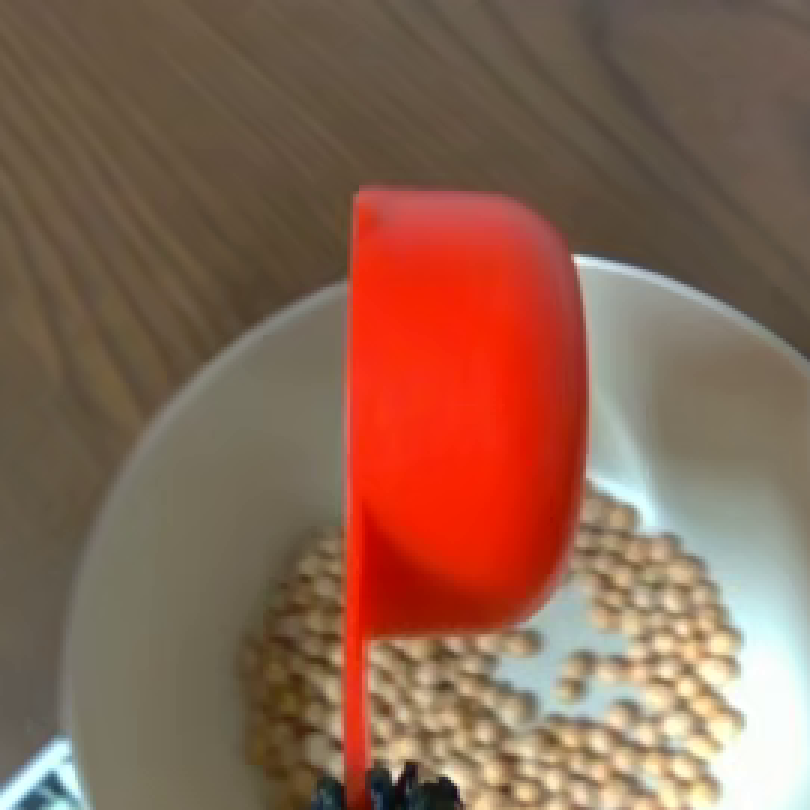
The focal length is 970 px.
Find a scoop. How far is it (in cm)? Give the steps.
Location: (467, 312)
Edges: (348, 515), (576, 517)
Apparent size = √((576 − 348)² + (517 − 515)²) = 228 px
Actual size ≈ 2.7 cm
Depth = focal length × actual size / apparent size = 970 × 2.7 / 228 = 11.5 cm
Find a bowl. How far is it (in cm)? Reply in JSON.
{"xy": [739, 452], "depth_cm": 20.6}
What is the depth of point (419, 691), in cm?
23.8
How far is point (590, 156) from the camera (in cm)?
33.6
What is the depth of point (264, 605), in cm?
25.7
